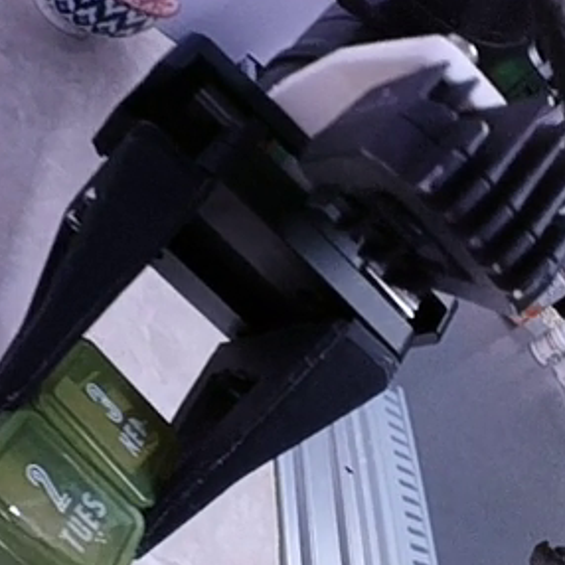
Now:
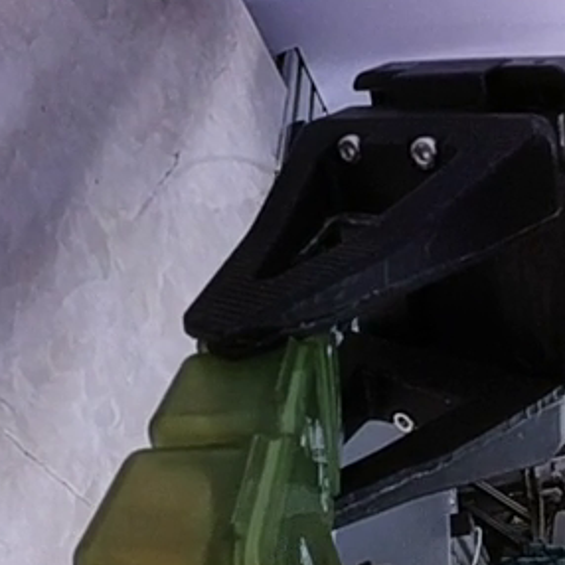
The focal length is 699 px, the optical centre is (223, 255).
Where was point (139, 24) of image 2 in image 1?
[57, 115]
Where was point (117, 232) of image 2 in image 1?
hidden
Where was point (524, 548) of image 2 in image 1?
out of view
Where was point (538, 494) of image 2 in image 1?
out of view
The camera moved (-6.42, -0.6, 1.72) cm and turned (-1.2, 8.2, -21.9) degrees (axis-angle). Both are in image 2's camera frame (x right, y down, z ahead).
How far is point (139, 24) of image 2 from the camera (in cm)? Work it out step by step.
In image 1: (57, 115)
Lens distortion: too large to triangulate
Depth by eye ~ 34.7 cm
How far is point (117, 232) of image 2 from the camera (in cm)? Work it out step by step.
In image 1: hidden, so can't triangulate
Depth by eye ~ 27.9 cm
